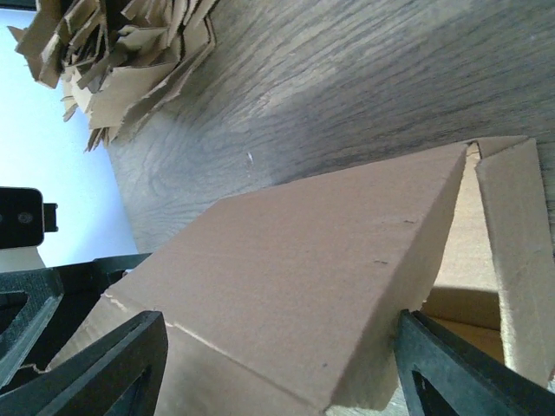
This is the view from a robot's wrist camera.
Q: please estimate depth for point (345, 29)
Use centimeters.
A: 18.9 centimeters
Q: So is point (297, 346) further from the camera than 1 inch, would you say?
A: Yes
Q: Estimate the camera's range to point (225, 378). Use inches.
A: 3.4 inches
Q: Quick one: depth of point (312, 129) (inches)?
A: 9.0 inches
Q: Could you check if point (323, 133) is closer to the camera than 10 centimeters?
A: No
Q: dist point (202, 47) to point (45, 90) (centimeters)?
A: 57.9 centimeters
